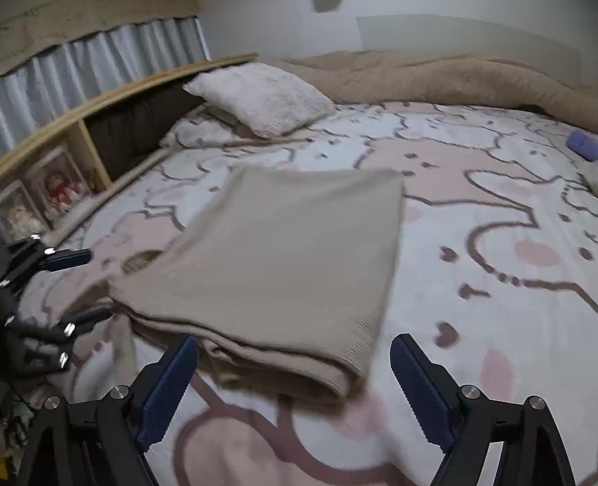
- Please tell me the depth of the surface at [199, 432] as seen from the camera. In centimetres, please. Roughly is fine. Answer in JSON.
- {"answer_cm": 15}
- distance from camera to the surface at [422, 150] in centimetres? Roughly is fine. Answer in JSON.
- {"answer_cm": 46}
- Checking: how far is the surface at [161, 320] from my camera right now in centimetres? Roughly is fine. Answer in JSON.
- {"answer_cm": 20}
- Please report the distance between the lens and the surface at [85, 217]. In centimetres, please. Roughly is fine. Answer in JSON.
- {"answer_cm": 57}
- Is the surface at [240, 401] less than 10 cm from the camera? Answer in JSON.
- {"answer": false}
